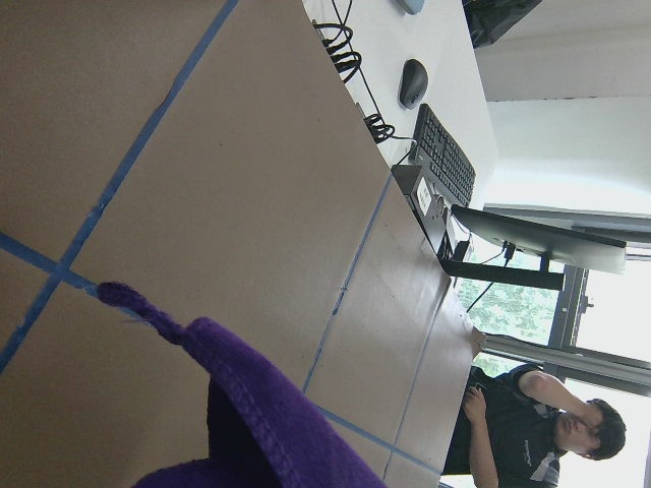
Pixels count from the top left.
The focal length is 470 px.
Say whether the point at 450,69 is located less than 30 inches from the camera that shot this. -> No.
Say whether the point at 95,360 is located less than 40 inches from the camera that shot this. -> Yes.
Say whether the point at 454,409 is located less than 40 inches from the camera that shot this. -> No.
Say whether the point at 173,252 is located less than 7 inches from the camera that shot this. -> No.
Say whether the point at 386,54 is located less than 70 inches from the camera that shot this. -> Yes.
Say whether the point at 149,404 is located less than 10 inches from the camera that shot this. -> No.
